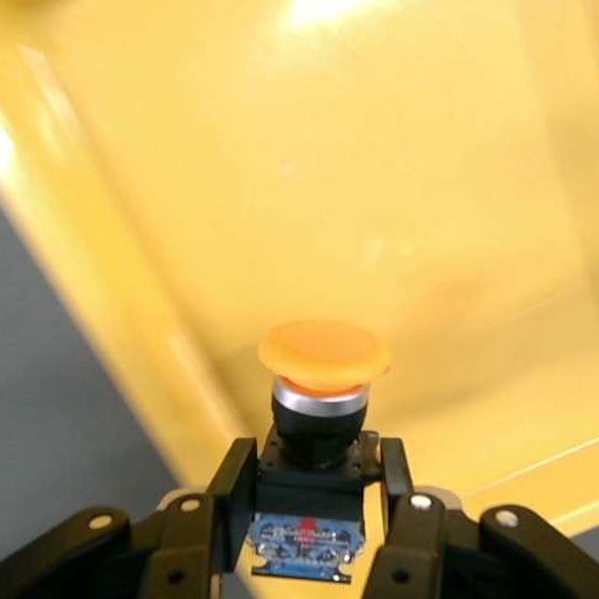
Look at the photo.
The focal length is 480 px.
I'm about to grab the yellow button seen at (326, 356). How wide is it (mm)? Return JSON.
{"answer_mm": 39}
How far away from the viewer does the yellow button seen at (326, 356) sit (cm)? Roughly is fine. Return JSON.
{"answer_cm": 14}
